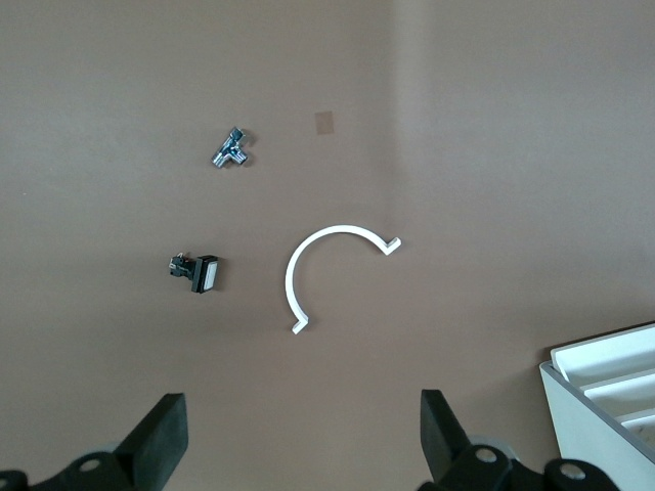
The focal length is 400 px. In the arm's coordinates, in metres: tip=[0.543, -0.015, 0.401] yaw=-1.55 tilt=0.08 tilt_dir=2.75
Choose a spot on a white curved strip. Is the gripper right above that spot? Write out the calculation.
White curved strip: at (338, 229)
Spot straight below the gripper: (332, 248)
Offset right in the picture ≈ 0.008 m
Offset up in the picture ≈ 0.027 m
Picture right, in the arm's axes = (cos(yaw), sin(yaw)) = (cos(-1.55), sin(-1.55)) = (0.021, -1.000)
Picture up, in the arm's axes = (-sin(yaw), cos(yaw)) = (1.000, 0.021)
Move = offset right × picture right + offset up × picture up = 0.008 × (0.021, -1.000) + 0.027 × (1.000, 0.021) = (0.027, -0.007) m
Goal = tip + move = (0.543, -0.015) + (0.027, -0.007) = (0.570, -0.022) m
Length of the move = √(0.027² + (-0.007)²) = 0.028 m
Lined up (within 0.02 m)? 0.028 ≥ 0.02, so no
